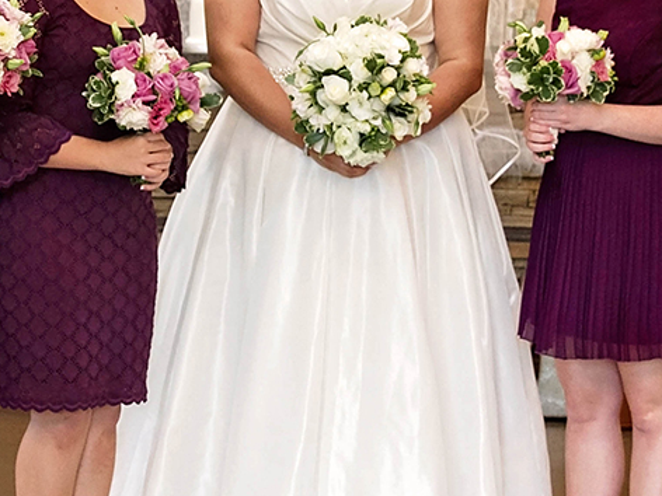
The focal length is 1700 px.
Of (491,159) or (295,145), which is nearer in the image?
(295,145)

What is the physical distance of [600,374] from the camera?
10.9 feet

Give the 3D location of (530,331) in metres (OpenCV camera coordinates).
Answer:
(0.39, 0.16, 3.35)

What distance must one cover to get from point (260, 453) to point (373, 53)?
2.65 ft

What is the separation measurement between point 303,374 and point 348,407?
0.35 ft

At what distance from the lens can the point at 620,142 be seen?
3.25 meters

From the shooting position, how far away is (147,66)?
2.97m

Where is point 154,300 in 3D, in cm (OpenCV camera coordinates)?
(-34, 10, 326)

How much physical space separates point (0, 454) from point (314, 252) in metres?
1.76

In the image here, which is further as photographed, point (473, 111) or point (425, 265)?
point (473, 111)

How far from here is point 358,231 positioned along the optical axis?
3.34 metres

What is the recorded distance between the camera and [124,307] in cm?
311

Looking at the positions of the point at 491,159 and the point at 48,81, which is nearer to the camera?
the point at 48,81

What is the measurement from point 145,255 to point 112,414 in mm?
311

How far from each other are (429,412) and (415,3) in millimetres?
794

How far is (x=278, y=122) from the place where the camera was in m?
3.29

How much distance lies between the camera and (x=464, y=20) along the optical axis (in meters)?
3.35

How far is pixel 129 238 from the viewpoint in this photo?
3121 mm

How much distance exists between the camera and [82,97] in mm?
3039

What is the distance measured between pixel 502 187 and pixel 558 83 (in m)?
3.10

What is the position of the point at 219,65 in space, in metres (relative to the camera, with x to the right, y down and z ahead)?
(-0.22, -0.36, 3.35)
